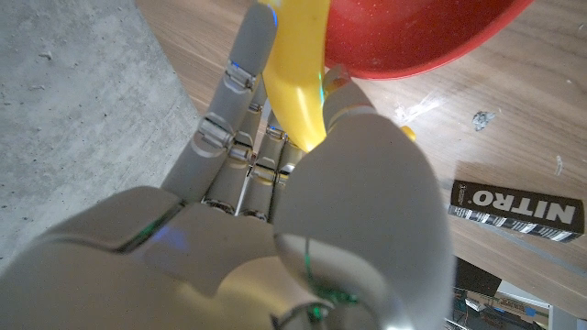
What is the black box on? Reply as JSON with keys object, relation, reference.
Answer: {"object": "black box", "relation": "on", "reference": "wooden table"}
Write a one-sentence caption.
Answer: A grey robot hand holds a yellow banana beside a red bowl on a wooden table.
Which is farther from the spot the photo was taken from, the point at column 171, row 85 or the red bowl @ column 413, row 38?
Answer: the point at column 171, row 85
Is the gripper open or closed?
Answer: The gripper is partly closed, with its fingers and thumb around an object.
